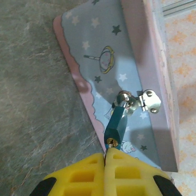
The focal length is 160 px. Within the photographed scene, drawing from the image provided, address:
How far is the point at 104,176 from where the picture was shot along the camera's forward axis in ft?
0.206

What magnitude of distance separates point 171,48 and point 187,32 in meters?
0.085

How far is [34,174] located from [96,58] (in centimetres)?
9.0

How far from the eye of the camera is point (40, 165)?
106 millimetres

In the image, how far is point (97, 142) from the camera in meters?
0.171

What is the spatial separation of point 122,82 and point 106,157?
2.42 inches

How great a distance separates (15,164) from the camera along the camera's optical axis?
0.092 metres

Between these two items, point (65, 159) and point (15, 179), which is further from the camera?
point (65, 159)

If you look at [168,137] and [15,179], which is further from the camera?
[168,137]

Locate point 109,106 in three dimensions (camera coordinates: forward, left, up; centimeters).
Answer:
(14.0, -1.0, -0.8)

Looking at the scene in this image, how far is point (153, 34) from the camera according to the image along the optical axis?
0.318 ft

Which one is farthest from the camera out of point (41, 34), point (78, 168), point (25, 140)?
point (41, 34)

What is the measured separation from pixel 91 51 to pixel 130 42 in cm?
3.2

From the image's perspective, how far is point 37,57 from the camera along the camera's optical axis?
0.377ft

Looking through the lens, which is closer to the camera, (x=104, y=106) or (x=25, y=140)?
(x=25, y=140)

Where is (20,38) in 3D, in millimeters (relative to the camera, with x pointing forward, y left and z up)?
(105, 50, 39)

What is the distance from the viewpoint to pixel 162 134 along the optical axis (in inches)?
5.03

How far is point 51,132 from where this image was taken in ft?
0.388

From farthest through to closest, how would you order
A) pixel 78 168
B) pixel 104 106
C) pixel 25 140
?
1. pixel 104 106
2. pixel 25 140
3. pixel 78 168

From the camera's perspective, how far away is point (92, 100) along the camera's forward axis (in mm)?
147

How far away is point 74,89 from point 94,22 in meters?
0.061

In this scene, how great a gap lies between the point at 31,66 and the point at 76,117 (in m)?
0.058

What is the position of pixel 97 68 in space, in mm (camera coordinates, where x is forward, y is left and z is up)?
(127, 0, 24)
